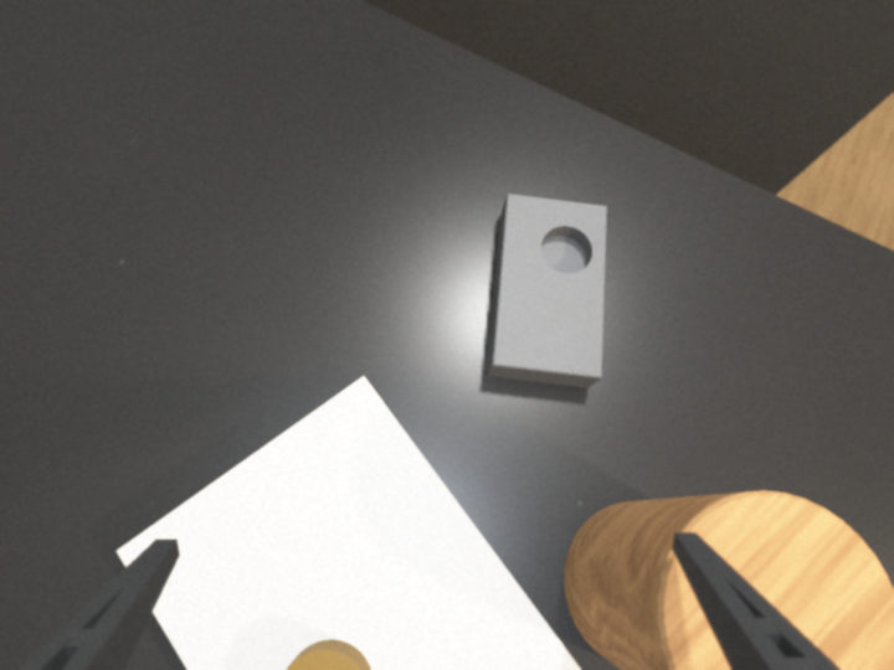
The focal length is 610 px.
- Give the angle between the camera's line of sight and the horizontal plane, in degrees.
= 73
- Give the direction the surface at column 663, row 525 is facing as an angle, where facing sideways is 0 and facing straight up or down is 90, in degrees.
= 0
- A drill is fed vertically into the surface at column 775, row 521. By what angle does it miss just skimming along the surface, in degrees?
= 90
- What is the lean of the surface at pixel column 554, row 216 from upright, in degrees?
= 90
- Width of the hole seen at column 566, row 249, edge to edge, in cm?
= 1.9
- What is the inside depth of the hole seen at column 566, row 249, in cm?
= 0.8
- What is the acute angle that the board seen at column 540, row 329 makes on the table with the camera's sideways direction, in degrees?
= 84
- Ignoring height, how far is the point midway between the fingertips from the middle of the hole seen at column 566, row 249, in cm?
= 11.3
